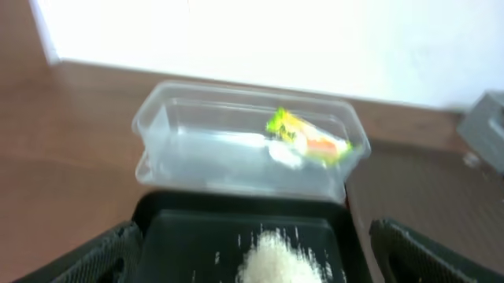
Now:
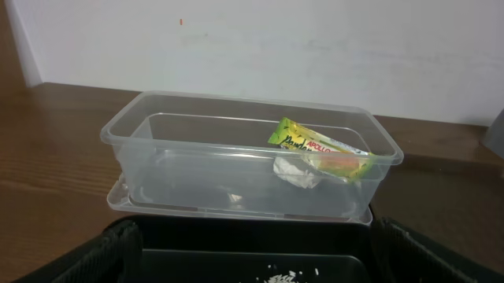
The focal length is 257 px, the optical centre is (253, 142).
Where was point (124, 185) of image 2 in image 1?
[148, 163]
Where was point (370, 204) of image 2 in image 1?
[345, 184]
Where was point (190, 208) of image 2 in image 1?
[201, 182]
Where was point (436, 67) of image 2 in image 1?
[424, 58]
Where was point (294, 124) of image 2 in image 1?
[287, 115]
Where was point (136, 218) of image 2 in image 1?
[161, 189]
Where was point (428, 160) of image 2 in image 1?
[404, 145]
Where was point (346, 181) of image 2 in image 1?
[325, 165]
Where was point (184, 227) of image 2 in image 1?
[198, 197]
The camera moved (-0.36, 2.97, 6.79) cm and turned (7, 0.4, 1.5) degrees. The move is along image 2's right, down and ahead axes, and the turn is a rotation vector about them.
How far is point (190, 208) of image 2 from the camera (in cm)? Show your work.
Same point in image 1: (201, 182)
Lens distortion: small
Corrected for the turn = (201, 182) rotated by (-7, -0.4, -1.5) degrees = (199, 216)
Shift in x = 199 − 190 = 9 px, too small to triangulate
Depth by eye ≈ 30.7 cm
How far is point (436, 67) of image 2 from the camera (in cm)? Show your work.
Same point in image 1: (424, 58)
Lens distortion: small
Corrected for the turn = (424, 58) rotated by (-7, -0.4, -1.5) degrees = (414, 88)
Shift in x = 414 − 436 = -22 px
Pixels from centre = 414 − 253 = 161 px
Depth = (focal length × move right − pixels from centre × move ahead) ÷ shift = (257 × (-0.36) − 161 × 6.79) ÷ (-22) = (-92.52 − 1093.19) ÷ (-22) = -1185.71 ÷ (-22) = 53.9 cm
